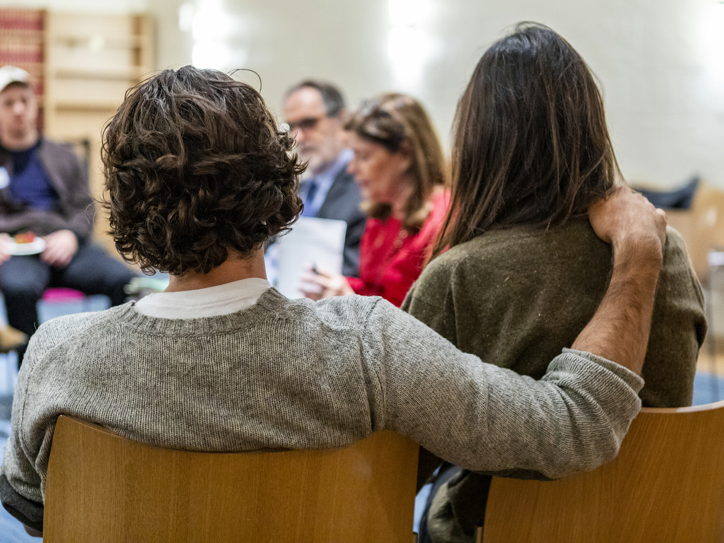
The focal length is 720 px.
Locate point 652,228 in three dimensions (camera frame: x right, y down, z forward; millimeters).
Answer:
(425, -63, 1068)

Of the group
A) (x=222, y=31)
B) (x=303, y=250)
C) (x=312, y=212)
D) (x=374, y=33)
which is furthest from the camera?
(x=222, y=31)

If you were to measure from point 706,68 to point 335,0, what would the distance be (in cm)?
311

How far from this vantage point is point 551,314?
1116 mm

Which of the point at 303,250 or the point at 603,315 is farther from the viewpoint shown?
the point at 303,250

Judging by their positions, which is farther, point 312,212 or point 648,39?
point 648,39

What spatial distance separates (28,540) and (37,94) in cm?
660

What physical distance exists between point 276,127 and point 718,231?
383 cm

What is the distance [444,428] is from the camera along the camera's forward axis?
0.87 metres

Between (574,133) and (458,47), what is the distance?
4229 mm

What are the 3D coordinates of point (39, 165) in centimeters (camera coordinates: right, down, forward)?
(-178, -59, 396)

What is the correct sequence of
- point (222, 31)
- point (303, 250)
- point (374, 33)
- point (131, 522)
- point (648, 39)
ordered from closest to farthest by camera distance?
point (131, 522)
point (303, 250)
point (648, 39)
point (374, 33)
point (222, 31)

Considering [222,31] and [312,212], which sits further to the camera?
[222,31]

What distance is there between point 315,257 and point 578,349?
1184 mm

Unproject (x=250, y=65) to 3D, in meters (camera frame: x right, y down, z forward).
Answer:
(-1.09, -2.02, 7.09)

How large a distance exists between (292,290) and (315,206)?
4.16 ft

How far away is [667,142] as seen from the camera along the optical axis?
4393 mm

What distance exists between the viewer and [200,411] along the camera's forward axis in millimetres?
842

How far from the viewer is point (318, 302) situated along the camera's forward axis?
961 millimetres

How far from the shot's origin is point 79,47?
7.92 metres

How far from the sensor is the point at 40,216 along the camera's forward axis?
3.81 meters

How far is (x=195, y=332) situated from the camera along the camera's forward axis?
87 centimetres

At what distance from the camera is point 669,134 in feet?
14.3
